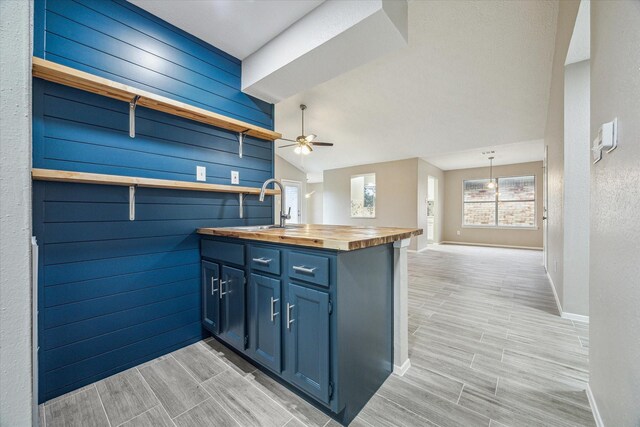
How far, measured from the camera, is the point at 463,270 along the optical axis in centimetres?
458

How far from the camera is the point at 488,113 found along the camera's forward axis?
4371 millimetres

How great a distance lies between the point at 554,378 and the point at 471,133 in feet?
14.9

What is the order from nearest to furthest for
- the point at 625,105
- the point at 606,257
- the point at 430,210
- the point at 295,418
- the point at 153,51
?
the point at 625,105 < the point at 606,257 < the point at 295,418 < the point at 153,51 < the point at 430,210

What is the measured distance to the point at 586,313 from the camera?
2.45m

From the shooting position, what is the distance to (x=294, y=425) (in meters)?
1.32

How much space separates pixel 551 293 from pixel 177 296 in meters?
4.28

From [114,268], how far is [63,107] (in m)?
1.06

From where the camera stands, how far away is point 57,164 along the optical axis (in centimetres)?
155

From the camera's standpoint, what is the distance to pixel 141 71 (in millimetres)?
1886

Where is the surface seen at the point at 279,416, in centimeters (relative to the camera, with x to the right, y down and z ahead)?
(-22, 109, 138)

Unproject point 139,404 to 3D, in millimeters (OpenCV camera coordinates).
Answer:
(-1038, 1099, 1475)

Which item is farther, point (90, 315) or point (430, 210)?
point (430, 210)

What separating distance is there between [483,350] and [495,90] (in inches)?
145

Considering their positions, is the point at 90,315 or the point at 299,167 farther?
the point at 299,167

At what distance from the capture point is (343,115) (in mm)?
5070

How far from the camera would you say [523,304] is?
2.91 m

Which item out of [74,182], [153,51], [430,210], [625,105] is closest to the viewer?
[625,105]

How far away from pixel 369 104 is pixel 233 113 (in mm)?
2940

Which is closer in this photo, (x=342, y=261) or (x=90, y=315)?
(x=342, y=261)

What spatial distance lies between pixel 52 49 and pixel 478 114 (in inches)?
208

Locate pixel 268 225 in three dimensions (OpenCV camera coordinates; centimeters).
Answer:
(-51, 12, 252)

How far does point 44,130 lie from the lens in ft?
4.95
